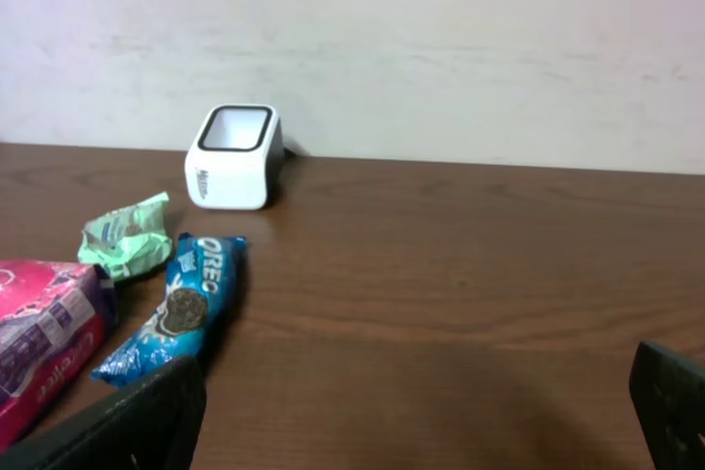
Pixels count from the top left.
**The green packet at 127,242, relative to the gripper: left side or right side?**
left

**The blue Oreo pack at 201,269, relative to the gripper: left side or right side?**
left

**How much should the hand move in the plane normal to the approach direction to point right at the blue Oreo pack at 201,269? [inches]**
left 6.1 and down 3.3

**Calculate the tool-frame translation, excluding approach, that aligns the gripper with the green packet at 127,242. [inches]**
left 9.4 and down 3.3

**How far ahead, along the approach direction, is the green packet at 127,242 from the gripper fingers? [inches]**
9.7

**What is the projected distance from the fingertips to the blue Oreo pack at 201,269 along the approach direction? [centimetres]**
20.0

